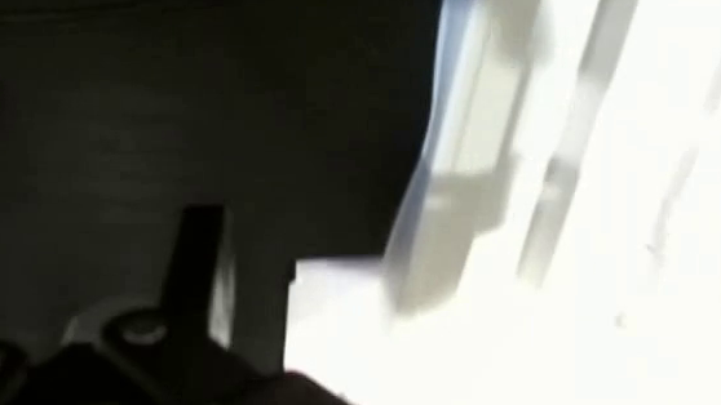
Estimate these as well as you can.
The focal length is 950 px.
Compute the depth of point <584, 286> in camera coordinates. Around 0.276 m.
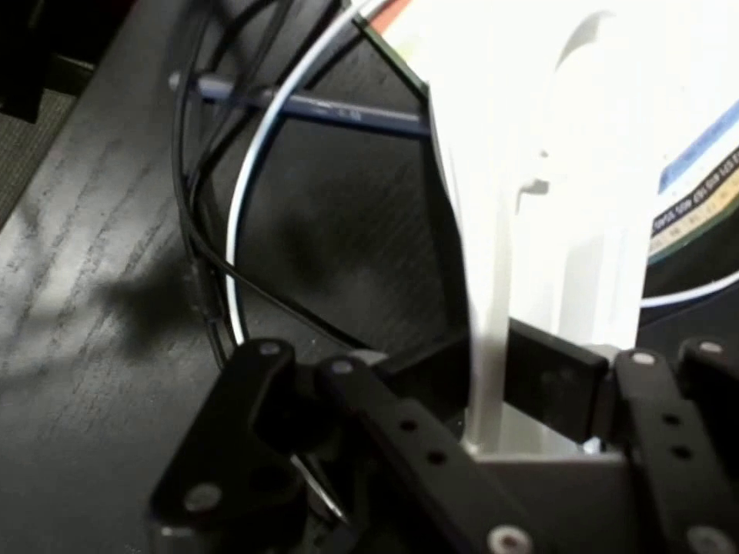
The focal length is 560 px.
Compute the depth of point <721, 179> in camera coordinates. Around 0.208 m.
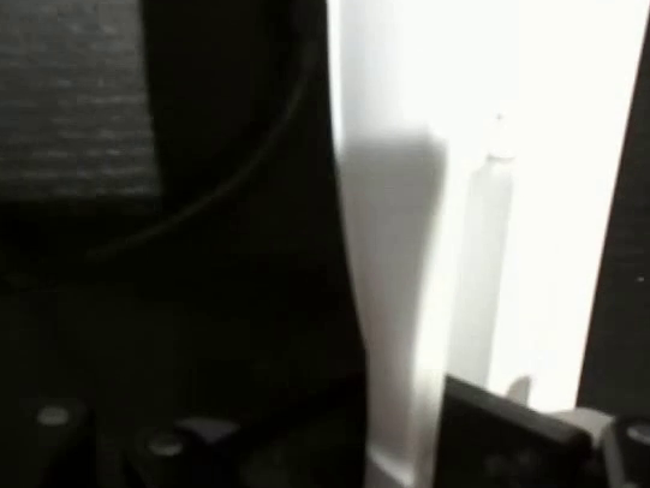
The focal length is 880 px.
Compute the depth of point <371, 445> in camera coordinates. Around 0.125 m.
